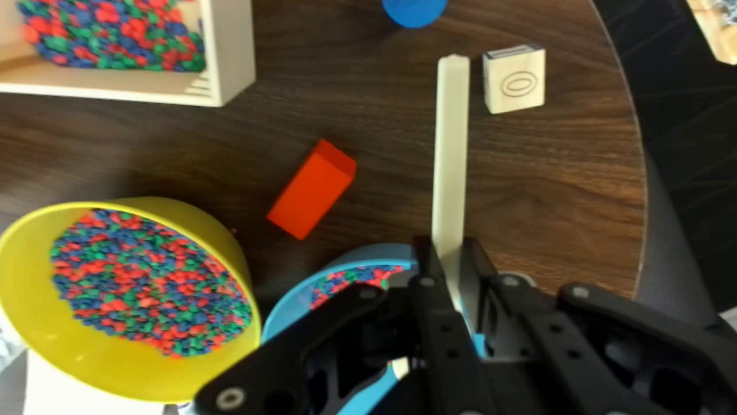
A gripper closing on the wooden cube block at x=513, y=64 needs an opening of about 32 millimetres.
Along its longest axis, the red block at x=323, y=177 measures 65 millimetres.
To fit around the red block at x=323, y=177, the fingers should spread 30 millimetres.
In the comparison between the red block at x=323, y=177 and the yellow bowl, the closer to the camera is the red block.
